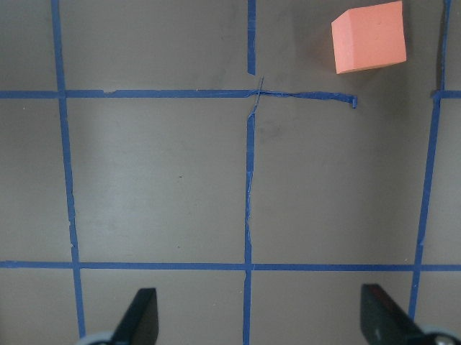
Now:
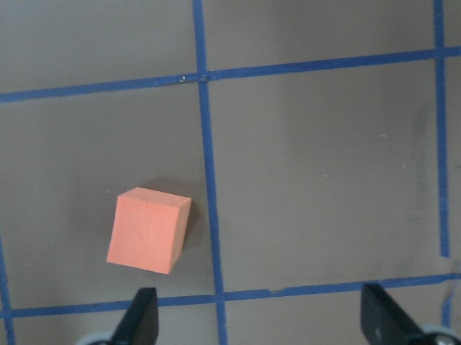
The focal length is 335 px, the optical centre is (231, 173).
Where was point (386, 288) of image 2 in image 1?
[202, 97]
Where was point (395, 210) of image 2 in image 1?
[211, 27]
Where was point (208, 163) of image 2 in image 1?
out of view
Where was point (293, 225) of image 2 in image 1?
[124, 34]
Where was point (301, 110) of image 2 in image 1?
out of view
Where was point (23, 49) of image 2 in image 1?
out of view
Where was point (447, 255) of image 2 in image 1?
[253, 72]
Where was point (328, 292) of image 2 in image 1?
[153, 97]
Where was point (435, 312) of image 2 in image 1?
[241, 122]
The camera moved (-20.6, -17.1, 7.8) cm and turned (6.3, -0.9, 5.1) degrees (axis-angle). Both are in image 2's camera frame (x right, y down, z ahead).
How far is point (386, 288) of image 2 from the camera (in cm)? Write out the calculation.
In image 1: (202, 97)
Lens distortion: small
Without the rotation = (202, 97) rotated by (-6.3, 0.9, -5.1) degrees = (203, 138)
Parallax in x = 203 - 386 = -183 px
Pixels from centre = 203 - 231 = -28 px
Depth = (focal length * move right - pixels from centre * move ahead) / parallax = (335 * (-20.6) - (-28) * 7.8) / (-183) = (-6901 - (-218.4)) / (-183) = -6682.6 / (-183) = 36.5 cm
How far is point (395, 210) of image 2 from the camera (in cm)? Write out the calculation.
In image 1: (211, 27)
Lens distortion: small
Without the rotation = (211, 27) rotated by (-6.3, 0.9, -5.1) degrees = (206, 71)
Parallax in x = 206 - 395 = -189 px
Pixels from centre = 206 - 231 = -25 px
Depth = (focal length * move right - pixels from centre * move ahead) / parallax = (335 * (-20.6) - (-25) * 7.8) / (-189) = (-6901 - (-195)) / (-189) = -6706 / (-189) = 35.5 cm
